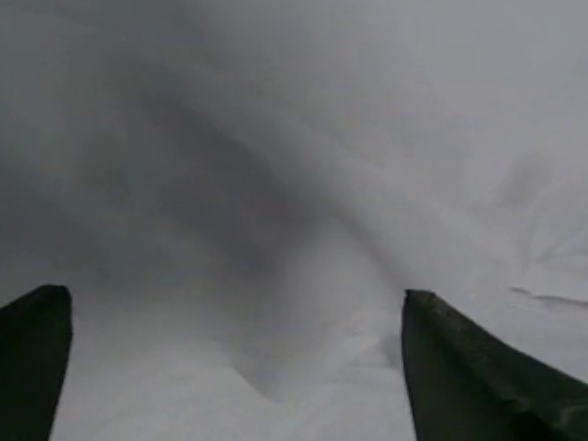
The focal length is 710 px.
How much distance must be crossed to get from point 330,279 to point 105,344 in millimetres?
65

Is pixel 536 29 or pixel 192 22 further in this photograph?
pixel 536 29

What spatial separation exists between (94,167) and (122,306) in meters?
0.046

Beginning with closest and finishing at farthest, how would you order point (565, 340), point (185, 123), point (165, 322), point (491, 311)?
point (185, 123) < point (165, 322) < point (491, 311) < point (565, 340)

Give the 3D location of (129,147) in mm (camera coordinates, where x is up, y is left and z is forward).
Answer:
(16, 36, 154)

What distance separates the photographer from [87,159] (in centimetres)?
15.3

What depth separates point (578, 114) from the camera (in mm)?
193

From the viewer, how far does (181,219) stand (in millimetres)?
173

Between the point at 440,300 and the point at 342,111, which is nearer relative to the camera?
the point at 440,300

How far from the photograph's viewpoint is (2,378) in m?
0.110

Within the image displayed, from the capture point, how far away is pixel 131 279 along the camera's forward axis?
18.0 cm

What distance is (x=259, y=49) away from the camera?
0.487 ft

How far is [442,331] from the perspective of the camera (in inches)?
4.63

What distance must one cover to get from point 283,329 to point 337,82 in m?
0.084

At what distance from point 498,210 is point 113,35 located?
123 millimetres

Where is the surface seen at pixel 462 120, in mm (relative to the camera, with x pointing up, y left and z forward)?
(25, -42, 180)

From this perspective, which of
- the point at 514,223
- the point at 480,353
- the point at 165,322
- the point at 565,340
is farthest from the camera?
the point at 565,340

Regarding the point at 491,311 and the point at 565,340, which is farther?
the point at 565,340

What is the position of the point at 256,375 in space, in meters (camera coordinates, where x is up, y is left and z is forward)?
(-0.049, 0.012, 0.224)

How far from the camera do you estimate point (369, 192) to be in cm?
18.7

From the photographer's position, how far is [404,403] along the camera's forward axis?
0.873 feet
